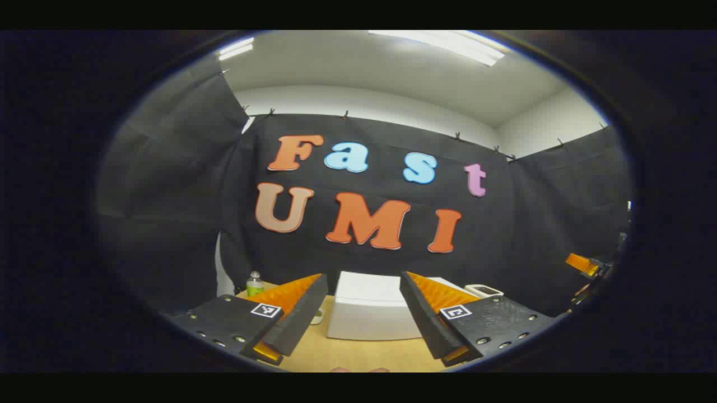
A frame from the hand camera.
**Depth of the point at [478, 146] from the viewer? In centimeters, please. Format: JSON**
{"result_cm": 110.1}

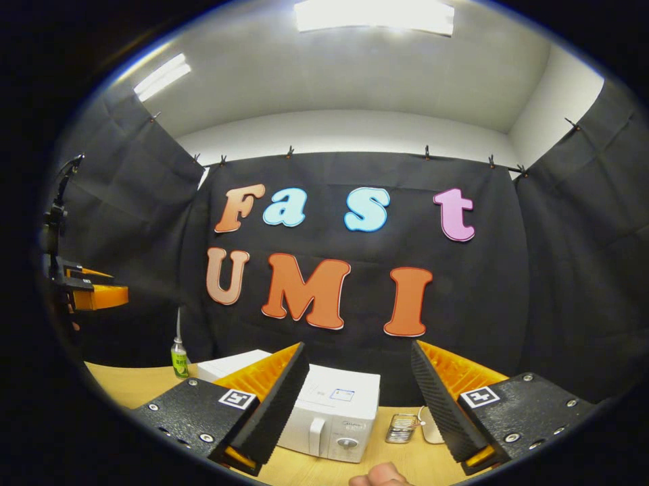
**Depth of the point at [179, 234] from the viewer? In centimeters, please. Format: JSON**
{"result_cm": 87.7}

